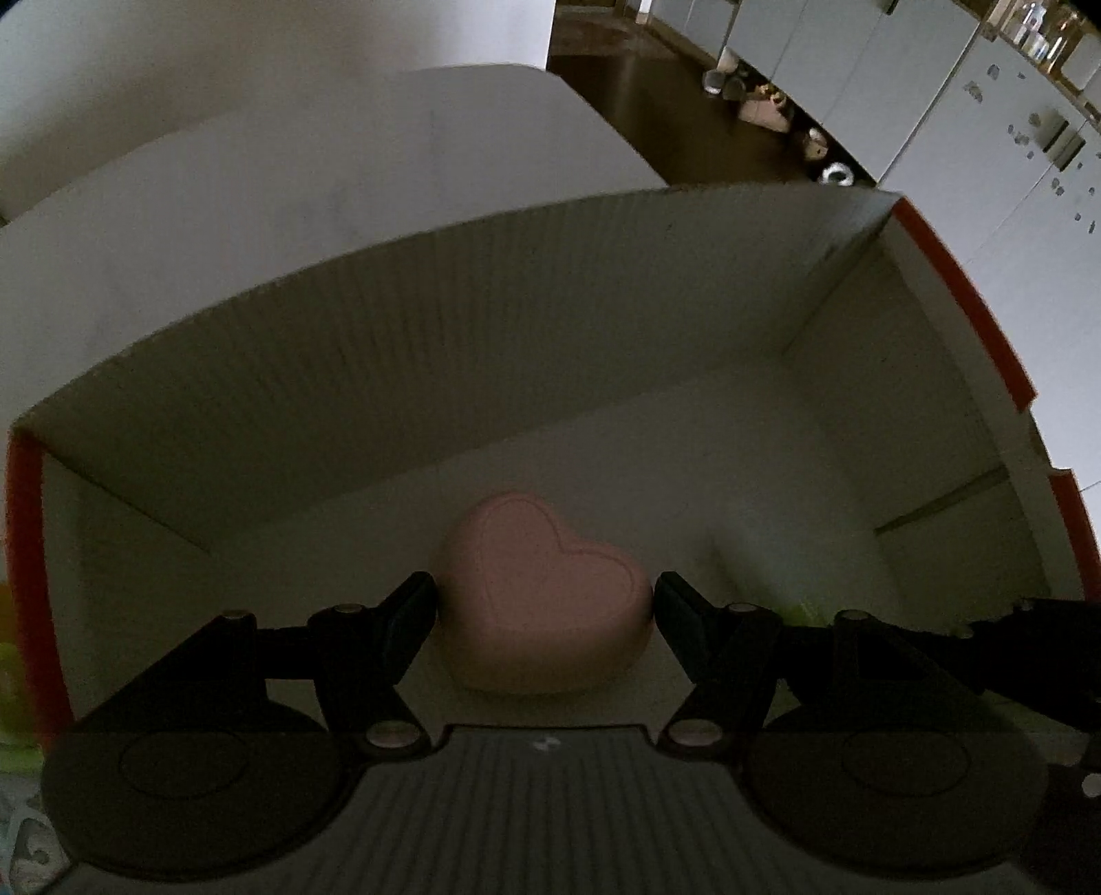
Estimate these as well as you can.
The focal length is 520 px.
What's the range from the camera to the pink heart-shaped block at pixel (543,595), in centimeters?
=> 14.0 centimeters
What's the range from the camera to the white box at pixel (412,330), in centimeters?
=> 12.3 centimeters
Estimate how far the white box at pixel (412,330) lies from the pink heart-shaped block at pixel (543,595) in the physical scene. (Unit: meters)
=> 0.079 meters
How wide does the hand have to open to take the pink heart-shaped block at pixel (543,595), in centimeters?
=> 6.1 centimeters
